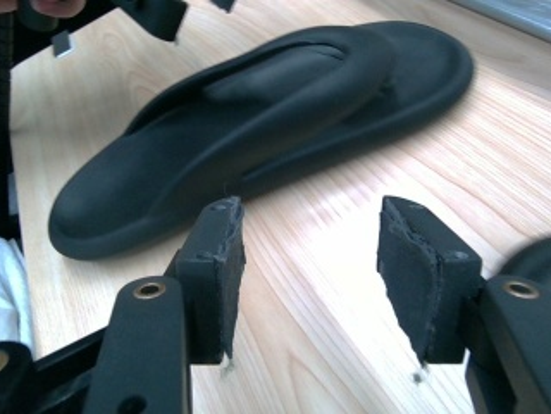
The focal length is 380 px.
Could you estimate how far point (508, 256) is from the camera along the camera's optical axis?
17.5 centimetres

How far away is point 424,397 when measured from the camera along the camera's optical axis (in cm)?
15.5

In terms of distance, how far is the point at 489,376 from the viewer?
0.07m

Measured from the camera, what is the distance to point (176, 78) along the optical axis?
330 mm

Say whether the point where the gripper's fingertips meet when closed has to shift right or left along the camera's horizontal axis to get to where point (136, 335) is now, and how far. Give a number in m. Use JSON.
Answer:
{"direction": "left", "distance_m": 0.033}

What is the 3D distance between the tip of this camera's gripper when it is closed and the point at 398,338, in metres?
0.09

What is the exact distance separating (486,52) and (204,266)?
263 mm

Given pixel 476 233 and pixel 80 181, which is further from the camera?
pixel 80 181

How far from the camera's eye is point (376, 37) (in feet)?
0.68

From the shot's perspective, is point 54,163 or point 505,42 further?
point 54,163

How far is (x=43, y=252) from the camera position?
0.26m

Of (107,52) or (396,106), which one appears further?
(107,52)

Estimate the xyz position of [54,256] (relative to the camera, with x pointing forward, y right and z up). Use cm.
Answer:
(25.7, -15.1, -3.4)

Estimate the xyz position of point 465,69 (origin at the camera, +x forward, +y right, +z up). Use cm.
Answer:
(22.1, 11.4, 8.2)

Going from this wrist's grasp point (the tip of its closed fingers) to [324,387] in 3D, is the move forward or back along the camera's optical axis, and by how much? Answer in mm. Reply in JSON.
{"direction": "forward", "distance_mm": 55}

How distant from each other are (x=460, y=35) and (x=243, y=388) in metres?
0.27

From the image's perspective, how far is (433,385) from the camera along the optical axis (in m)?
0.16

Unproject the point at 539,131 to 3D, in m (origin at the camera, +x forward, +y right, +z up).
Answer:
(0.206, 0.149, 0.042)

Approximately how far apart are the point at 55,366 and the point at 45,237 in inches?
9.59

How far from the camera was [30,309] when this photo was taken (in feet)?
0.79

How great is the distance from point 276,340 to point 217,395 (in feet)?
0.12

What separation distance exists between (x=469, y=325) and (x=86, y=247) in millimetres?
211

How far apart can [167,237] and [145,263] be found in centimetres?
2.1

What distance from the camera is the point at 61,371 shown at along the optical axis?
0.06 m

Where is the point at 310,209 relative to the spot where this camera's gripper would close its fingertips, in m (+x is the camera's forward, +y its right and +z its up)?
(0.108, 0.010, 0.005)

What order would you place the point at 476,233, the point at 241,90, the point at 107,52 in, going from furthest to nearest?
the point at 107,52
the point at 241,90
the point at 476,233

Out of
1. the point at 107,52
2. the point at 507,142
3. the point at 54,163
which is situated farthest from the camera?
the point at 107,52
